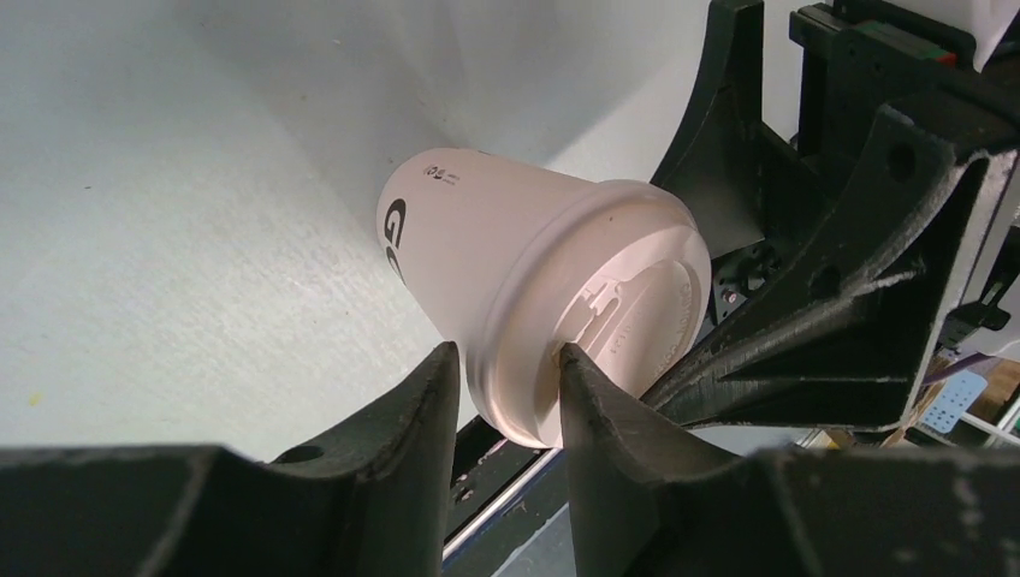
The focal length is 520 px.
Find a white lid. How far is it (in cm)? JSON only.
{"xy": [604, 291], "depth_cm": 13.4}
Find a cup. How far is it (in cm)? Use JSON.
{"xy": [546, 259], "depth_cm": 12.6}
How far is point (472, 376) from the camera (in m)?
0.139
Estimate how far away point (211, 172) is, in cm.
17.6
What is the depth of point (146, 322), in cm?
18.5
